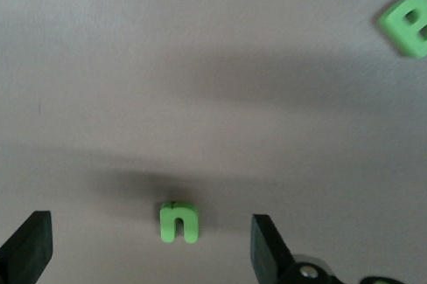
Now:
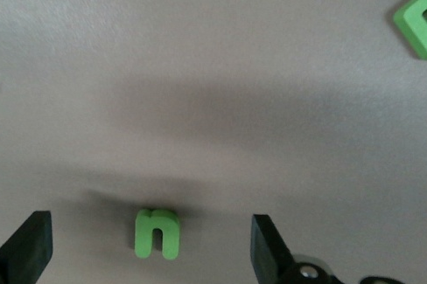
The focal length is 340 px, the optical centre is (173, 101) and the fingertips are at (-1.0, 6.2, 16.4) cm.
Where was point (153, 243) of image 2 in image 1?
[176, 230]
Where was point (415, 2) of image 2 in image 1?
[399, 5]
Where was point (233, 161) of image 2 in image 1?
[243, 150]
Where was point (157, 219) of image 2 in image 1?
[178, 210]
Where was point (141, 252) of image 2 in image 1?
[166, 238]
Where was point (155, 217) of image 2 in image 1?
[176, 208]
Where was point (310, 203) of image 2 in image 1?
[312, 190]
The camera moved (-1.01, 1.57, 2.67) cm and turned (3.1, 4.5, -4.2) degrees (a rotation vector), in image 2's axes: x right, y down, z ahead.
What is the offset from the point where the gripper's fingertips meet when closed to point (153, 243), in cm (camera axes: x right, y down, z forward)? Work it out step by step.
In image 1: (176, 230)
Lens distortion: small
Corrected for the turn = (176, 230) rotated by (-3.1, -4.5, 4.2) degrees = (139, 251)
Parallax in x = 139 - 153 = -14 px
Pixels from centre = 139 - 173 = -34 px
Depth = (focal length × move right - pixels from centre × move ahead) / parallax = (340 × (-1.01) - (-34) × 2.67) / (-14) = (-343.4 - (-90.78)) / (-14) = -252.62 / (-14) = 18.0 cm
Right of the camera = (x - centre x) × depth / focal length = (153 - 173) × 18.0 / 340 = -1.1 cm
Down from the camera = (y - centre y) × depth / focal length = (243 - 101) × 18.0 / 340 = 7.5 cm
From the fingertips = (right, down, depth) - fingertips = (-1.1, 7.5, 18.0) - (-1.0, 6.2, 16.4) = (-0.1, 1.3, 1.6) cm
Is that point where the fingertips would close? maybe
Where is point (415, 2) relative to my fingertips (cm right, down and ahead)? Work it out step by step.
In image 1: (399, 5)
Lens distortion: small
Corrected for the turn = (399, 5) rotated by (-3.1, -4.5, 4.2) degrees = (365, 43)
Parallax in x = 365 - 415 = -50 px
Pixels from centre = 365 - 173 = 192 px
Depth = (focal length × move right - pixels from centre × move ahead) / parallax = (340 × (-1.01) - 192 × 2.67) / (-50) = (-343.4 - 512.64) / (-50) = -856.04 / (-50) = 17.1 cm
Right of the camera ≈ 12.3 cm
Down from the camera ≈ -5.1 cm
From the fingertips = (right, down, depth) - fingertips = (12.3, -5.1, 17.1) - (-1.0, 6.2, 16.4) = (13.3, -11.3, 0.7) cm
Is that point where the fingertips would close? no
